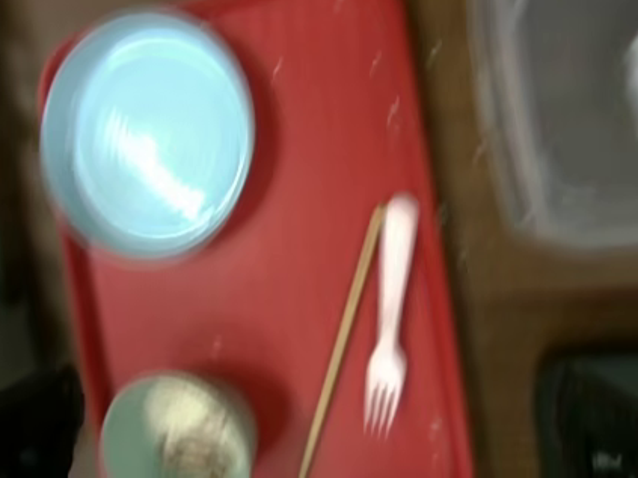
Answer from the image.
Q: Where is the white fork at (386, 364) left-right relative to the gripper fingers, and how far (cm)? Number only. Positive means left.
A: -4.8
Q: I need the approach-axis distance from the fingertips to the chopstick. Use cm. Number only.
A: 23.4
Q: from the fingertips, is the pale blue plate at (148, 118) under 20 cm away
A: No
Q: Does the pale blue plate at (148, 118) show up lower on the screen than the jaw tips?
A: No
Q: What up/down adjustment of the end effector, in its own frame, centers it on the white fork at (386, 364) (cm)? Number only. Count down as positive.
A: 17.3
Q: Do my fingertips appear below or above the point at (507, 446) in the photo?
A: Above
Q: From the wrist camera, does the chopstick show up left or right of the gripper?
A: right
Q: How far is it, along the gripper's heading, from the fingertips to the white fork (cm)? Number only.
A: 19.5
